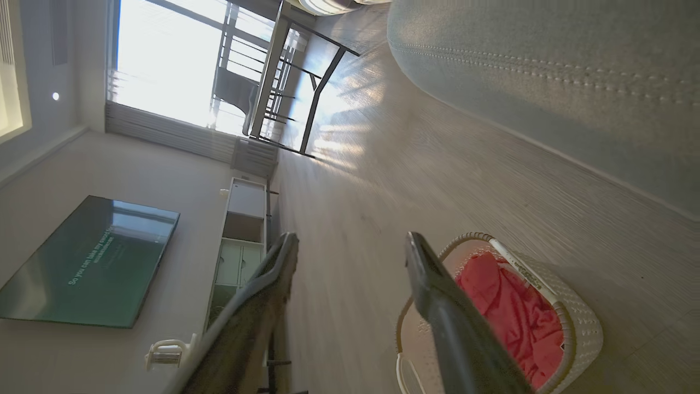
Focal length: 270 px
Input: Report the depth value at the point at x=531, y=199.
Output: 0.47 m
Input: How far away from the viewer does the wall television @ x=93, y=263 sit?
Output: 1.92 m
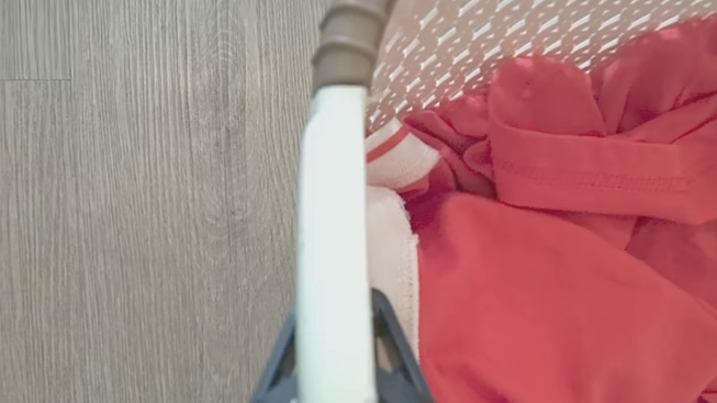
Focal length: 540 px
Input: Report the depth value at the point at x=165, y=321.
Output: 0.35 m
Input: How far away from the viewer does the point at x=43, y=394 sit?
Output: 0.33 m
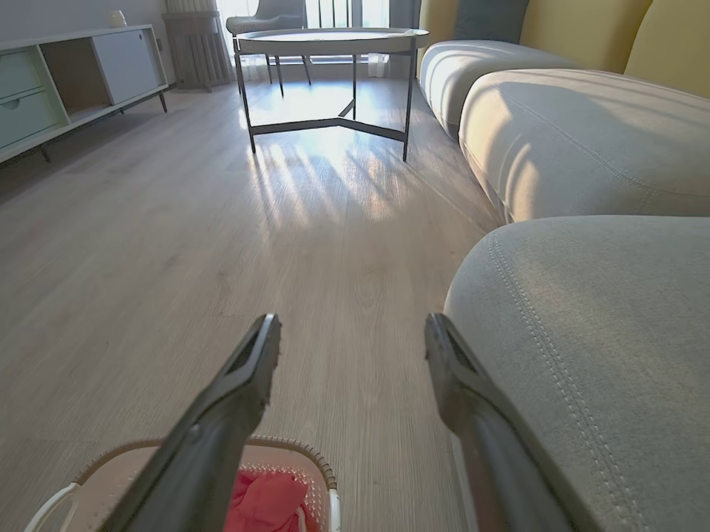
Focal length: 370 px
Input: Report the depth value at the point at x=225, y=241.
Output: 1.05 m
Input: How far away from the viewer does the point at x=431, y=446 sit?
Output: 0.55 m
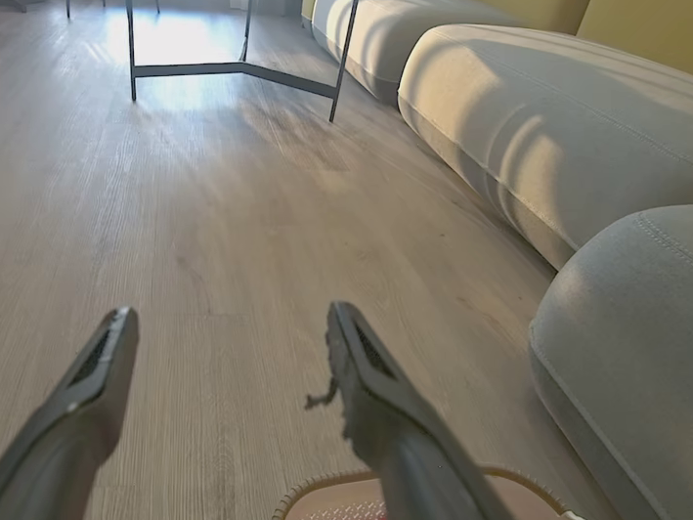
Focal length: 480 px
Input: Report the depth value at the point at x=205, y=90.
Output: 1.77 m
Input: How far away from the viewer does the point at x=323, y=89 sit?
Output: 1.67 m
